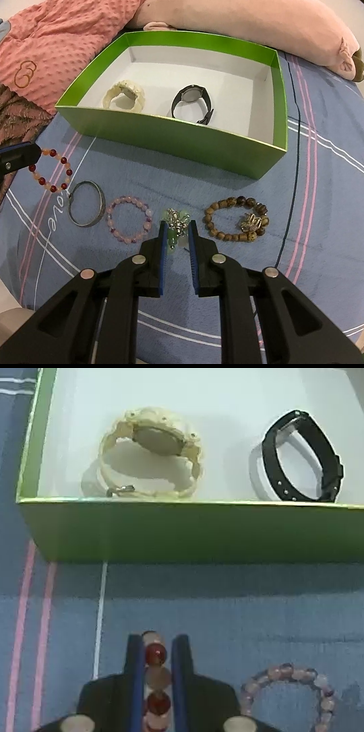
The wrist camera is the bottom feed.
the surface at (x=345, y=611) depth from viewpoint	25 centimeters
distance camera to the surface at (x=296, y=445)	29 centimeters
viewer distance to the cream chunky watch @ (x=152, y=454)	27 centimeters
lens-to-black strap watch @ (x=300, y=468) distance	29 centimeters
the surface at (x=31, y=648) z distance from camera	21 centimeters
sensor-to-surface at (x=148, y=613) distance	23 centimeters
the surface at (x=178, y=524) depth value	20 centimeters
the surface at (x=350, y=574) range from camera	26 centimeters
